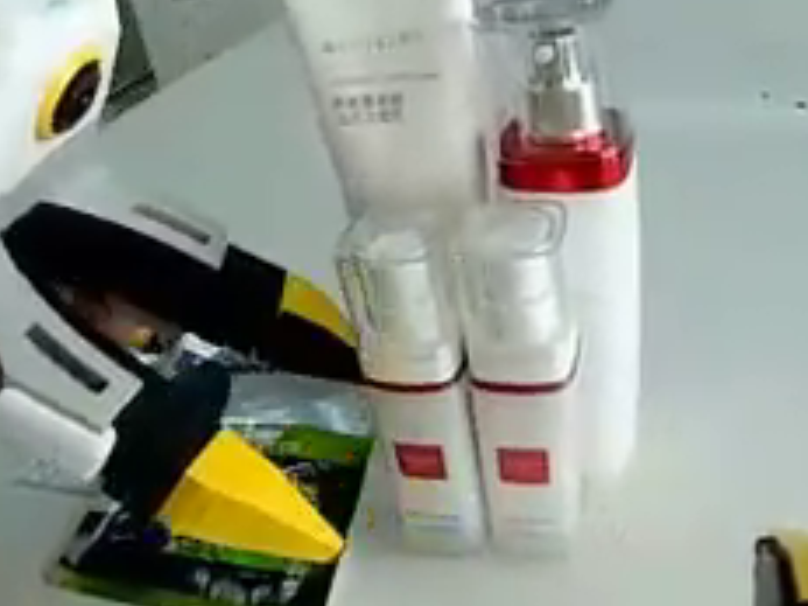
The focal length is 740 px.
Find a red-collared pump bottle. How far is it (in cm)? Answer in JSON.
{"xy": [561, 131], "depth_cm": 19.1}
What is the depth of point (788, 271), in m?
0.314
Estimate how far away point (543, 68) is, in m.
0.189
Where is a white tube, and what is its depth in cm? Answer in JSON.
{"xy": [383, 15], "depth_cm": 20.4}
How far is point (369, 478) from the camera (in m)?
0.272
